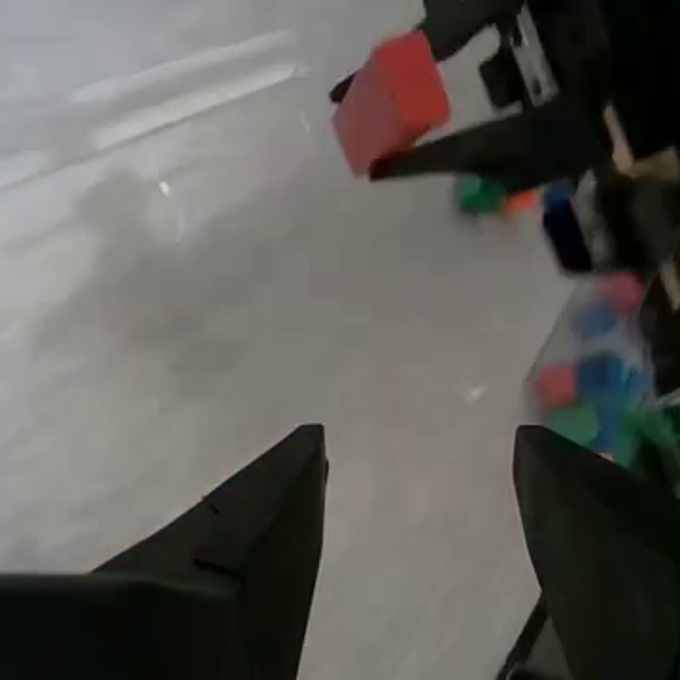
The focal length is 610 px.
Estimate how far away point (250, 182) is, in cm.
35.2
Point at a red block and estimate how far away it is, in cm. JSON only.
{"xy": [391, 106], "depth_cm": 17.0}
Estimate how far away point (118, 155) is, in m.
0.301
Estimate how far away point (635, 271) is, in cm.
24.7
